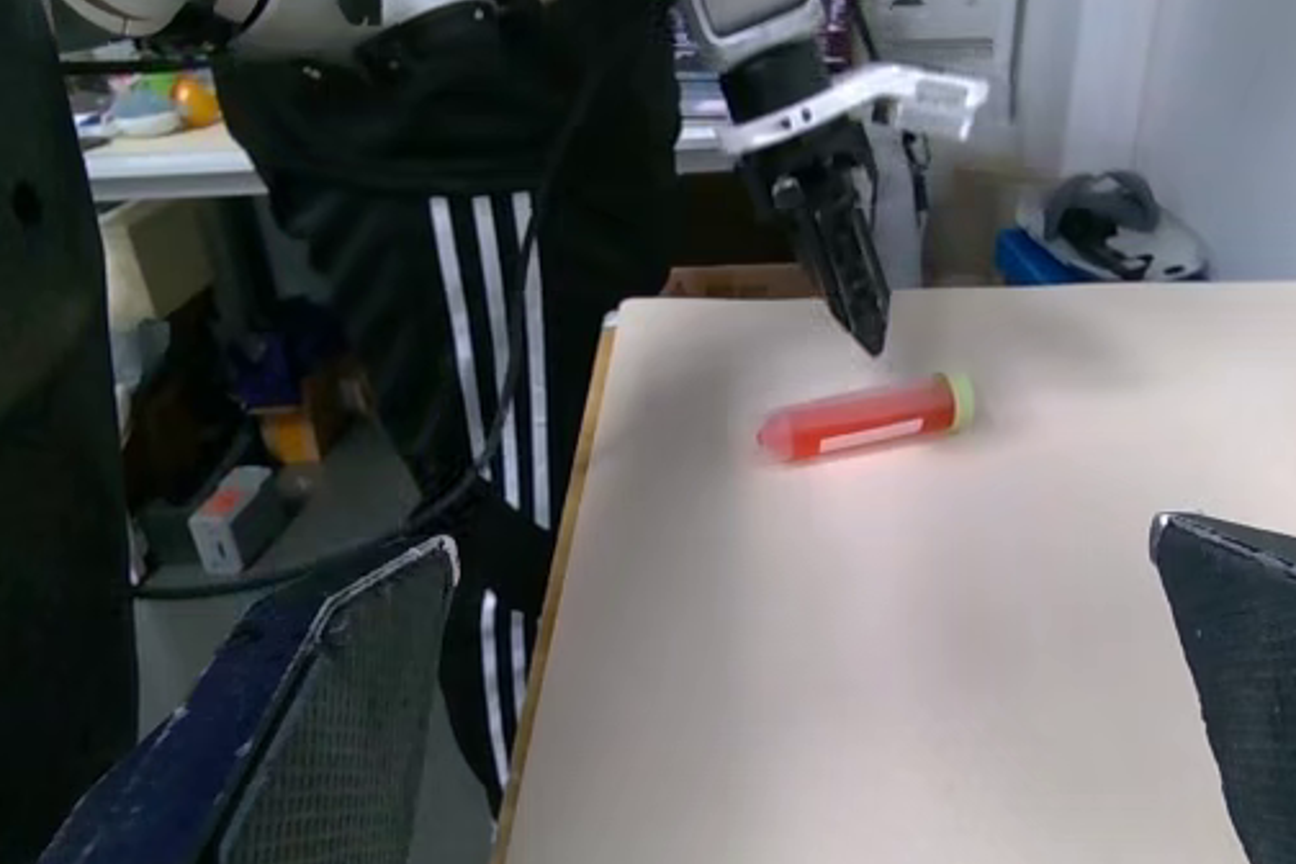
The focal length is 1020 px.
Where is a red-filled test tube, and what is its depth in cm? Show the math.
Position in the image: (924, 407)
Opposite edges: (759, 442), (973, 398)
Apparent span = sqrt((973 - 759)**2 + (442 - 398)**2) = 218 px
Physical span ~ 11.3 cm
Distance = focal length * physical span / apparent span = 1020 * 11.3 / 218 = 52.9 cm
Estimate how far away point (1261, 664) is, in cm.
8.5
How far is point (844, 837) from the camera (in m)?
0.310
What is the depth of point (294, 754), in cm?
6.6
